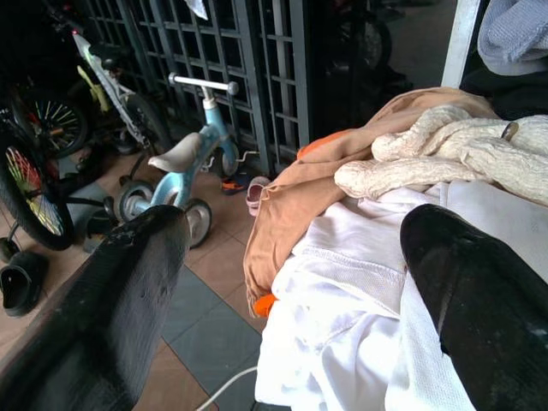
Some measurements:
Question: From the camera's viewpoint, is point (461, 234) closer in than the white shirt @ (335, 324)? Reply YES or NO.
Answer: YES

